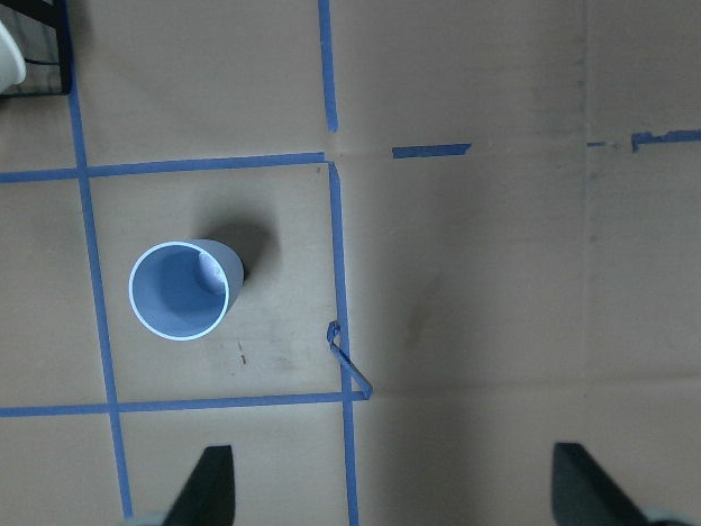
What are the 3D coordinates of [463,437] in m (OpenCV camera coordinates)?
(0.116, 0.179, 0.532)

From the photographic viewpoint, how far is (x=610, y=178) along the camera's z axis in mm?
484

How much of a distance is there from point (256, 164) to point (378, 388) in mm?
251

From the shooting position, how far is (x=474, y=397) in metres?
0.524

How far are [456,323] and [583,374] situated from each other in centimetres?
13.8

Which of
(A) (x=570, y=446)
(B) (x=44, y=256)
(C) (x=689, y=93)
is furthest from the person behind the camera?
(B) (x=44, y=256)

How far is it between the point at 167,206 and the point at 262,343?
0.162 metres

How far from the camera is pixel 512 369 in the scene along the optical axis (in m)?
0.518

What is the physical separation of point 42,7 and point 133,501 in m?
0.487

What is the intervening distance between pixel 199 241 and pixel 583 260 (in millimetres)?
356

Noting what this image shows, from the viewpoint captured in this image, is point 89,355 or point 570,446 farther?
point 89,355

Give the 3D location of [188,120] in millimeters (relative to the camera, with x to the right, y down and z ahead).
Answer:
(-152, -133, 488)

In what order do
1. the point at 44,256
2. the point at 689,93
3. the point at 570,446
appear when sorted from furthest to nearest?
the point at 44,256
the point at 689,93
the point at 570,446

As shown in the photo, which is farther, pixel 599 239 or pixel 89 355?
pixel 89 355

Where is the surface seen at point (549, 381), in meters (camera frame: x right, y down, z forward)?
(0.200, 0.119, 0.519)

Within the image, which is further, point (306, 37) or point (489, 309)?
point (489, 309)

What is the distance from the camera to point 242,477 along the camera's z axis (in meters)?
0.546

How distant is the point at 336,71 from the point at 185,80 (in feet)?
0.458

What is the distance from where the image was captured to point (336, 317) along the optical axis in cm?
51.5

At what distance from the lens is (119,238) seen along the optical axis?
0.509 meters

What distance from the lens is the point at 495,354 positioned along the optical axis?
51.6 centimetres

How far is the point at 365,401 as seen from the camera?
528 mm

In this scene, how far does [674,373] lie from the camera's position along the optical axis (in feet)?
1.683
